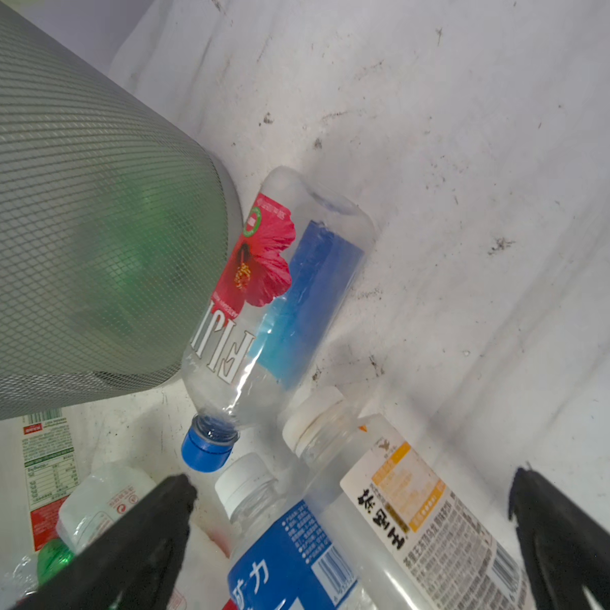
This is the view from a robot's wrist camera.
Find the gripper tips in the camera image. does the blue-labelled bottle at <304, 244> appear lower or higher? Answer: higher
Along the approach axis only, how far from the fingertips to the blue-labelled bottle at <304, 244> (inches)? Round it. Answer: 4 in
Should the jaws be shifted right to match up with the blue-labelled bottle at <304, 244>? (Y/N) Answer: N
